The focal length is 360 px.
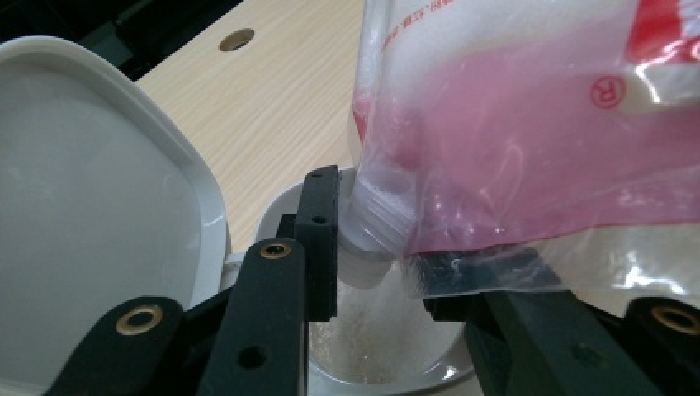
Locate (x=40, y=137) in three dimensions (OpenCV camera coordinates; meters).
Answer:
(-0.069, -0.014, 0.079)

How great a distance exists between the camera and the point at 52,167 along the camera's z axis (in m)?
0.081

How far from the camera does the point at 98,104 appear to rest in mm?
93

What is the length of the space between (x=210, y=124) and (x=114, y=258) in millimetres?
290

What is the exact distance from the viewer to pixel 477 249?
2.93 inches

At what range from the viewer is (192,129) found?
0.359 metres

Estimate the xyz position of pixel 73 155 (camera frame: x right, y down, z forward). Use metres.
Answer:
(-0.067, -0.010, 0.086)

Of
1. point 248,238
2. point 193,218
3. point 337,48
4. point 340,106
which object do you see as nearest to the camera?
point 193,218

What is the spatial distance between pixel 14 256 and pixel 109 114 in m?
0.043

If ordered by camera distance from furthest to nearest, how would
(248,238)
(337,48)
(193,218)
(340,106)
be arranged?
(337,48) > (340,106) > (248,238) > (193,218)

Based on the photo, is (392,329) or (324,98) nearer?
(392,329)

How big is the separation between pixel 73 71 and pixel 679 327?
5.35 inches

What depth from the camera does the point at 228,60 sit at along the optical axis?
0.425 meters

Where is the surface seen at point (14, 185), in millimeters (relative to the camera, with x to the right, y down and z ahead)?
(-69, -3, 73)

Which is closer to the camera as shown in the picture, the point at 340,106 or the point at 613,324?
the point at 613,324

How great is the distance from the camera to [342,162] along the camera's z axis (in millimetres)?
276

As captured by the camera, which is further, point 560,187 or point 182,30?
point 182,30

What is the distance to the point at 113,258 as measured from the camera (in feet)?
0.297

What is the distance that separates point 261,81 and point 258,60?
0.046 m

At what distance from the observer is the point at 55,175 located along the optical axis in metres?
0.081

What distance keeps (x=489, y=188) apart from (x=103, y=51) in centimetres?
169.4

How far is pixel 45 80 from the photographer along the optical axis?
0.263 ft

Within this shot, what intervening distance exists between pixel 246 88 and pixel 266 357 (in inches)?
14.43
